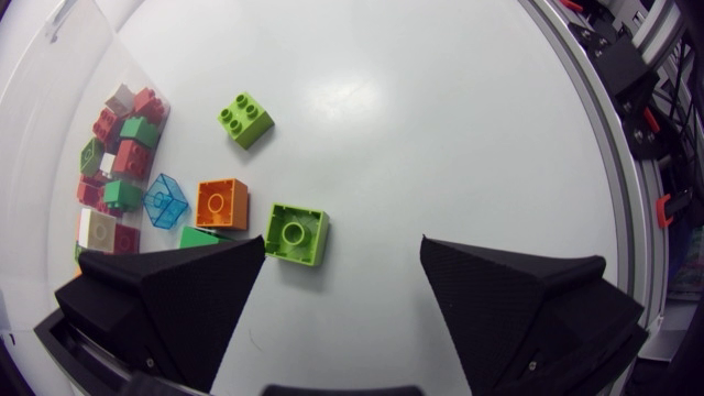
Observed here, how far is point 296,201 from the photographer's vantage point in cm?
16.6

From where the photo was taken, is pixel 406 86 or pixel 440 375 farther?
pixel 406 86

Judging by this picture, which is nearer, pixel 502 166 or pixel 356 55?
pixel 502 166

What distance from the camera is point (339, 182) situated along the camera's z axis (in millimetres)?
166

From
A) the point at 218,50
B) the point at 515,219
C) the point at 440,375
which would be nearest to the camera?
the point at 440,375

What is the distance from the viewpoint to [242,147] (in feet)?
0.608

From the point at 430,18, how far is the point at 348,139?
0.542 feet

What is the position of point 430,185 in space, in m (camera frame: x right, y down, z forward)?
(0.058, 0.004, 0.156)

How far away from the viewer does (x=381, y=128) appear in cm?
17.3

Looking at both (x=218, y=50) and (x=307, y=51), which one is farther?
(x=218, y=50)

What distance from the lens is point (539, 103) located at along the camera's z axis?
0.531 feet

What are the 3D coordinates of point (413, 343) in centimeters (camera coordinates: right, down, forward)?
(4.4, 10.3, 12.7)

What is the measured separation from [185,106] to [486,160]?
0.278 meters

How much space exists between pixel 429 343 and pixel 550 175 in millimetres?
151

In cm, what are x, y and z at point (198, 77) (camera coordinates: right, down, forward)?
(-15.7, -11.1, 22.4)

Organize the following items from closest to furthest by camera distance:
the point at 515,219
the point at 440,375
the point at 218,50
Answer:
the point at 440,375 < the point at 515,219 < the point at 218,50

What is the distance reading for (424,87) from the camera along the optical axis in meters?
0.179

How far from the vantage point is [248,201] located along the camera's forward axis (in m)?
0.170

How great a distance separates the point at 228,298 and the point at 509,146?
195 millimetres

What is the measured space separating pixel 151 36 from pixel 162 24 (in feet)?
0.104

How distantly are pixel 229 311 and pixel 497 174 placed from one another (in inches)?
6.91

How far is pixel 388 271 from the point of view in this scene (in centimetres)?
14.4

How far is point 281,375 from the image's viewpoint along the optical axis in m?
0.129
